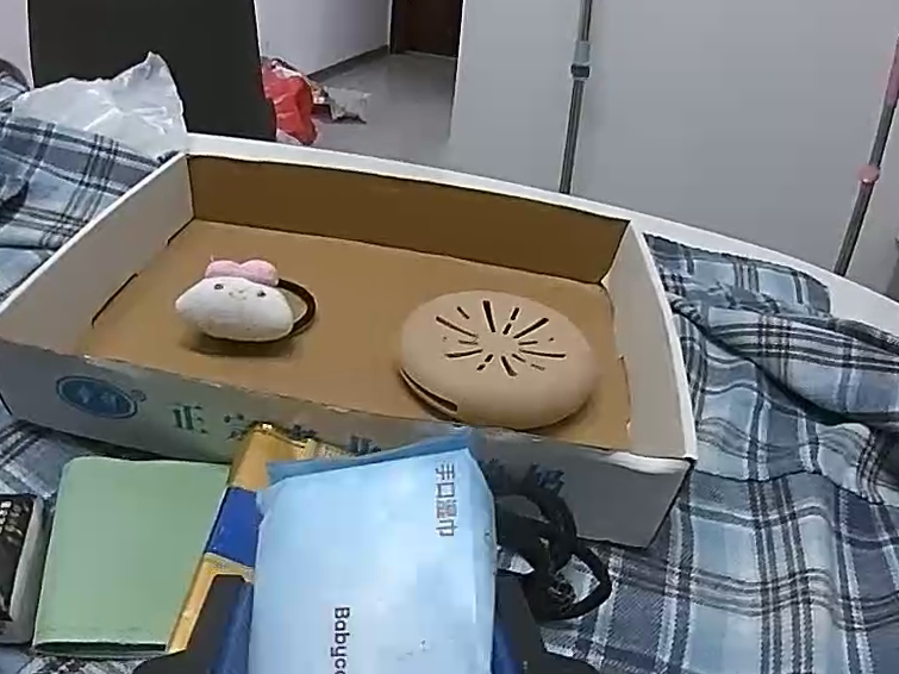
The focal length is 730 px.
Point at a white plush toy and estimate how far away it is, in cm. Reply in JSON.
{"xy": [242, 304], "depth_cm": 28.7}
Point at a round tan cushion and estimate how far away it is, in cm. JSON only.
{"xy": [487, 357], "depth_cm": 28.3}
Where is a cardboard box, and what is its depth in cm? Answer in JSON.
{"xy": [169, 400], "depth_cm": 22.8}
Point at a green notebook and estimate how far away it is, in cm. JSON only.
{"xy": [130, 524], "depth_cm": 21.3}
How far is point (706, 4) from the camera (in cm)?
105.7
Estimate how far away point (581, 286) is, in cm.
36.0
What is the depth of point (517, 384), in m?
0.266
